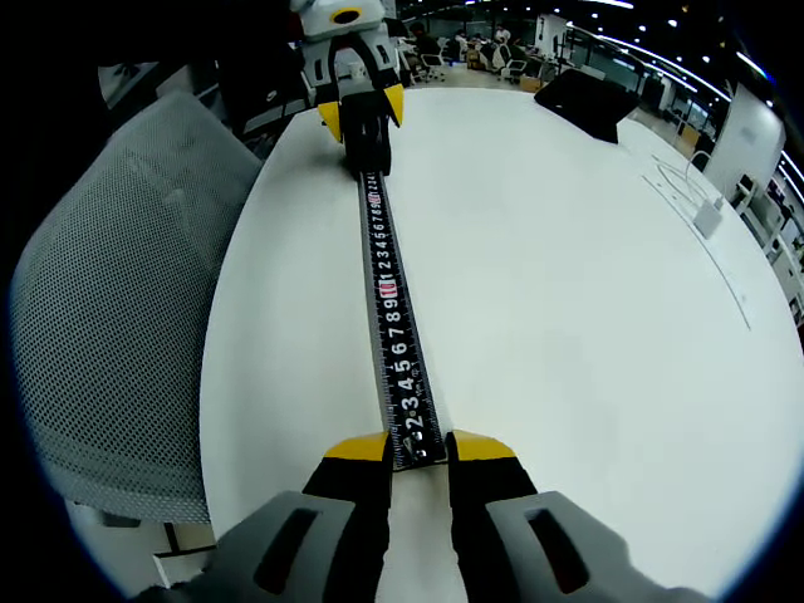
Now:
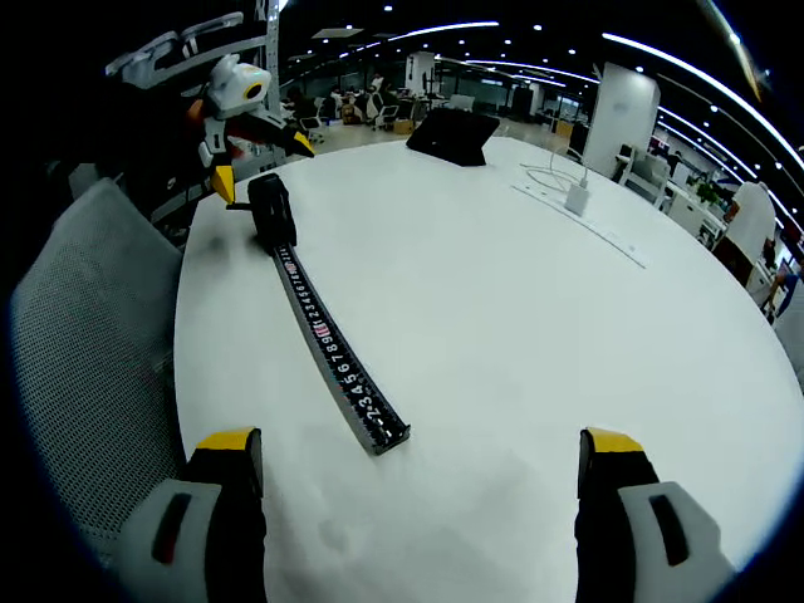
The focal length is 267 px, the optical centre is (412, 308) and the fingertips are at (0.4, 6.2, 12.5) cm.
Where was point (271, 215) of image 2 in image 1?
[363, 135]
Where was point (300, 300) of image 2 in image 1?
[373, 243]
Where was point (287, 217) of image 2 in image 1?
[382, 141]
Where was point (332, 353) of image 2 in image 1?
[391, 324]
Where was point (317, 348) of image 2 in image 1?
[374, 311]
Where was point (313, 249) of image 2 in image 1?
[406, 181]
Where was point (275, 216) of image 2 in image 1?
[367, 137]
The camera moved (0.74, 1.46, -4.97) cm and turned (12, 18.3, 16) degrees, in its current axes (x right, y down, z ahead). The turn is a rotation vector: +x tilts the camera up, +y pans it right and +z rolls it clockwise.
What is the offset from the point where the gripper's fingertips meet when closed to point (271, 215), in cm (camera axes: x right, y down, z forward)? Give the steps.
Match in image 1: (363, 135)
Lens distortion: too large to triangulate
Estimated depth: about 25.5 cm
Right of the camera: about -15.6 cm
Down from the camera: about -10.4 cm
From the fingertips = (right, down, depth) - fingertips = (-15.6, -10.4, 25.5) - (0.4, 6.2, 12.5) = (-16.0, -16.6, 13.0) cm
If I closed now, would that point be between the fingertips? no
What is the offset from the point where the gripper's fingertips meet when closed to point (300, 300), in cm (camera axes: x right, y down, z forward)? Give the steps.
Match in image 1: (373, 243)
Lens distortion: too large to triangulate
Estimated depth: about 21.6 cm
Right of the camera: about -9.6 cm
Down from the camera: about -0.7 cm
From the fingertips = (right, down, depth) - fingertips = (-9.6, -0.7, 21.6) - (0.4, 6.2, 12.5) = (-10.0, -6.9, 9.1) cm
If I closed now, would that point be between the fingertips? no
